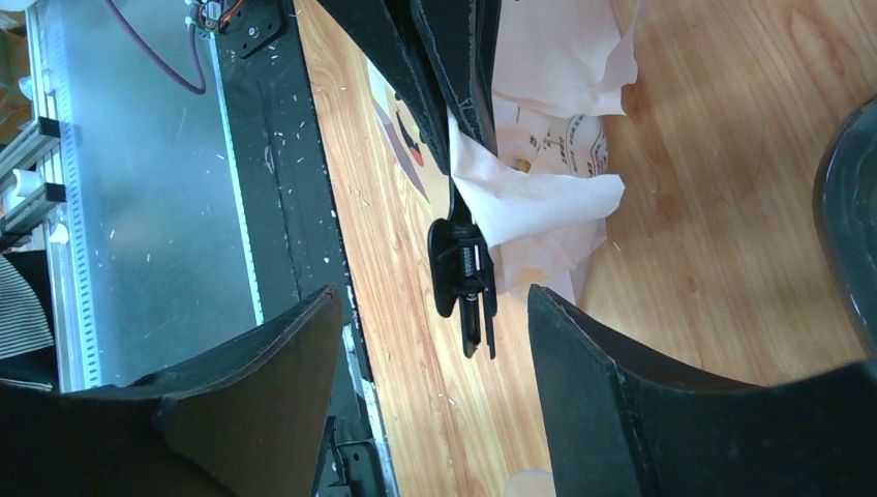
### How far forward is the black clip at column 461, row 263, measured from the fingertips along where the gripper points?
1.0 centimeters forward.

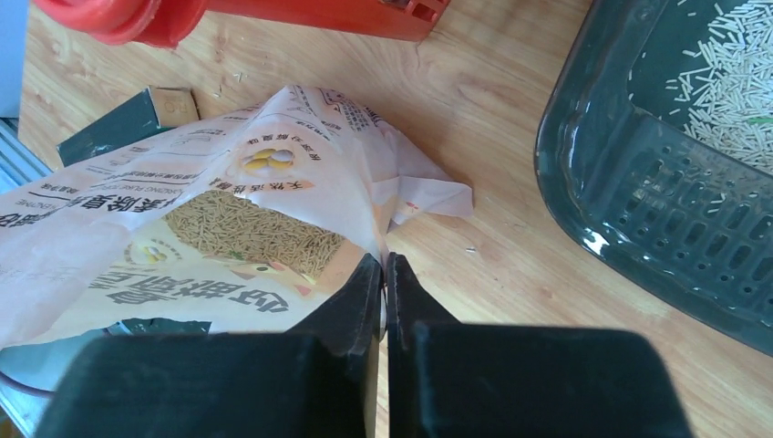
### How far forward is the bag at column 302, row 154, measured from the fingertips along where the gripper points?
4.6 centimeters forward.

